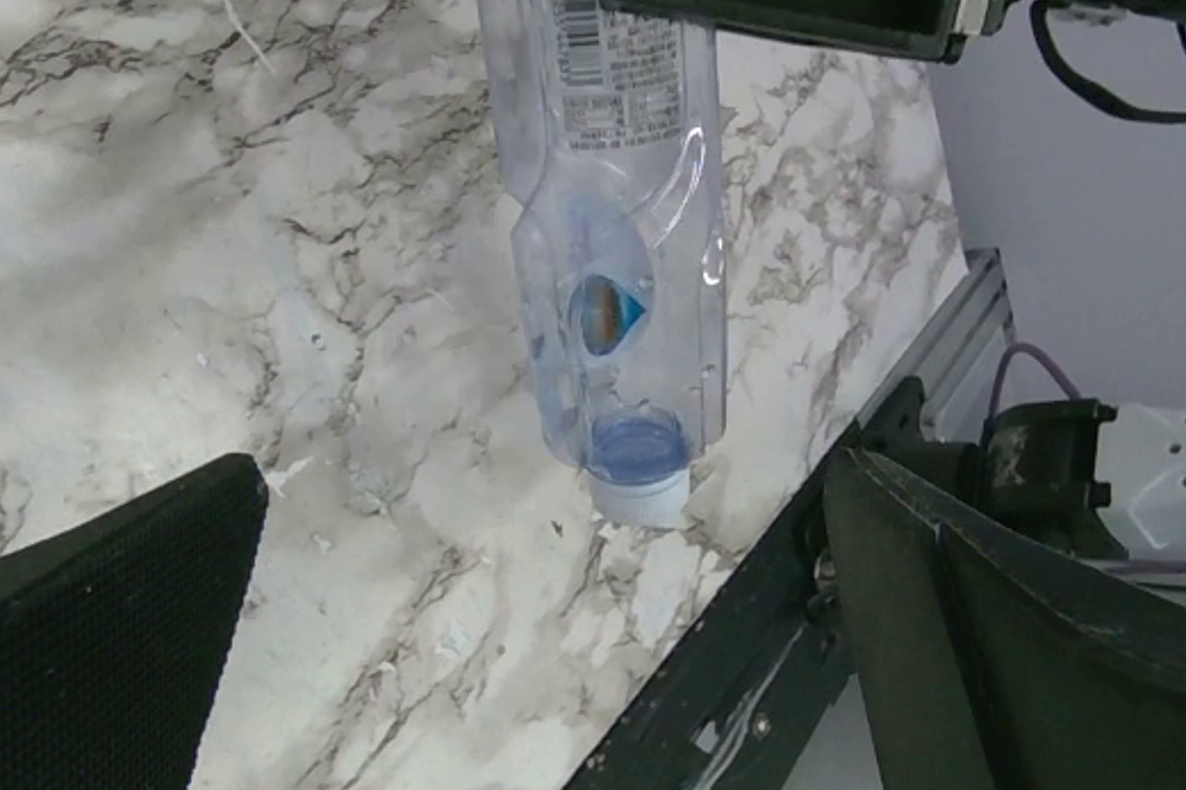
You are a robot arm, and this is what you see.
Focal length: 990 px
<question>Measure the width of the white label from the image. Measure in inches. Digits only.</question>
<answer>1.1</answer>
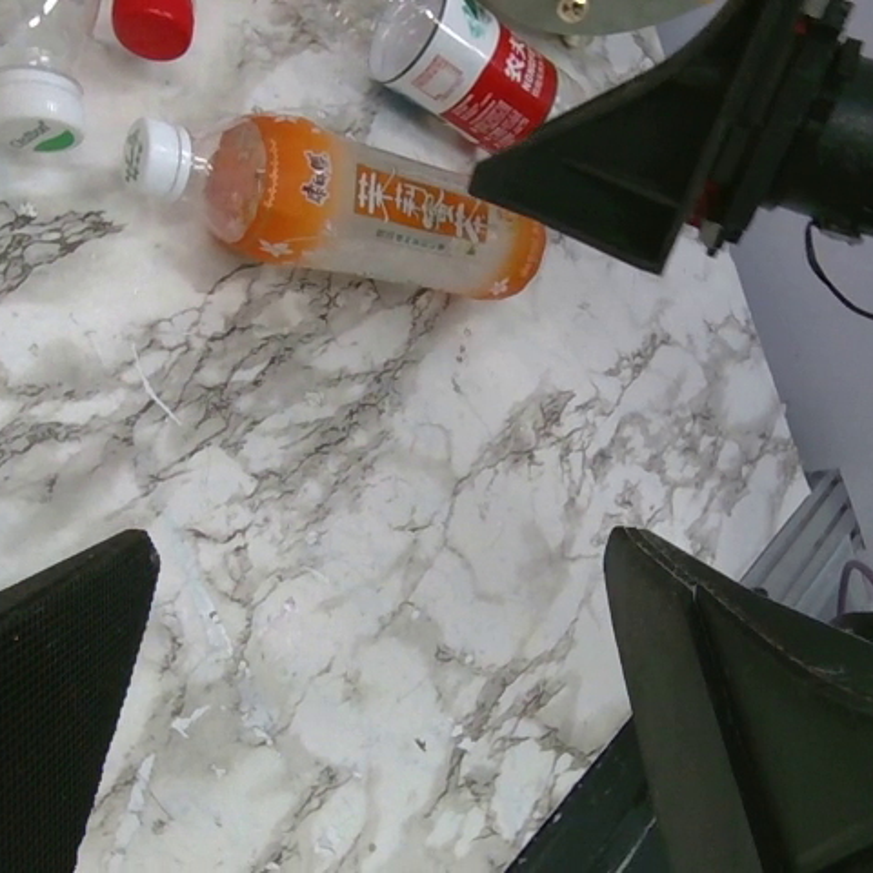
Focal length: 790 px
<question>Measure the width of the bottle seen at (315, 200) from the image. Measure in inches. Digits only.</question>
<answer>2.3</answer>
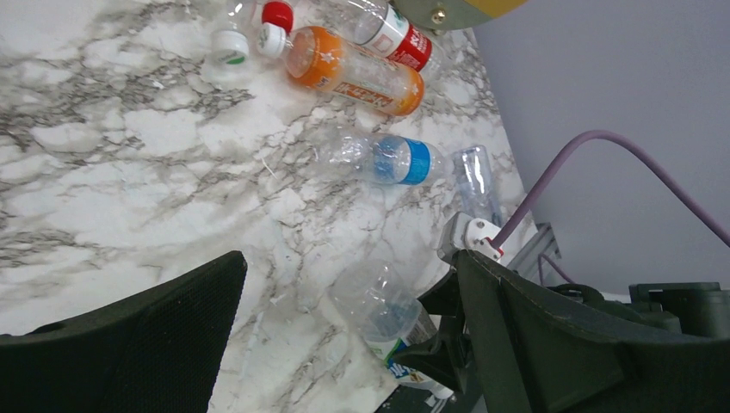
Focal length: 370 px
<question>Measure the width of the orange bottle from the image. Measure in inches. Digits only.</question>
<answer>2.2</answer>
